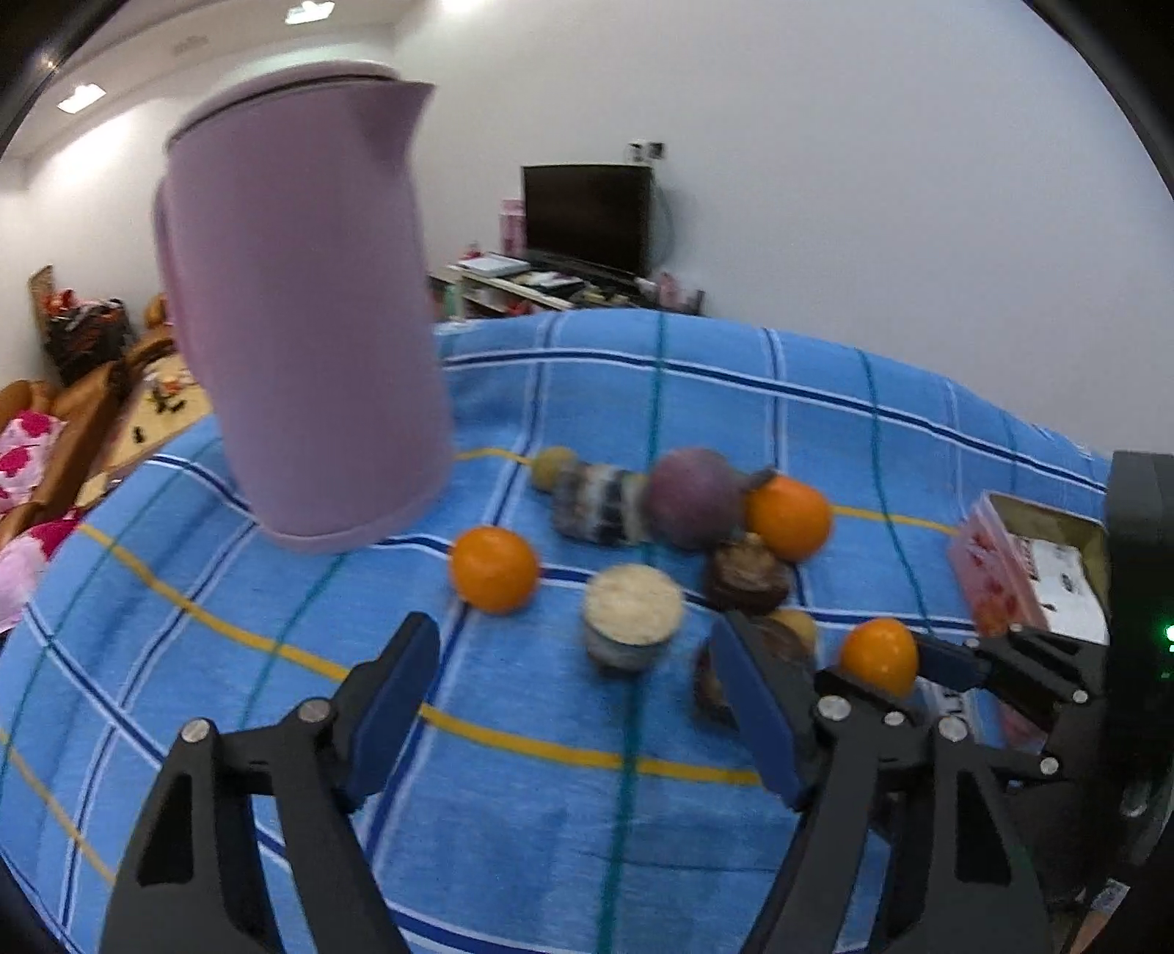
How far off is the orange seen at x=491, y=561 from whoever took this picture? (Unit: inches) The orange seen at x=491, y=561 sits about 7.2in away.
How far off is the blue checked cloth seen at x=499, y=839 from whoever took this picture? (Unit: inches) The blue checked cloth seen at x=499, y=839 sits about 4.6in away.
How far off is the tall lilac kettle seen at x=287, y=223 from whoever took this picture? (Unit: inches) The tall lilac kettle seen at x=287, y=223 sits about 4.9in away.
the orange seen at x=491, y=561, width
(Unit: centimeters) roughly 3.9cm
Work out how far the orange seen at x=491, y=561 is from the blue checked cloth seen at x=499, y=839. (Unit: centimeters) That's roughly 11.0cm.
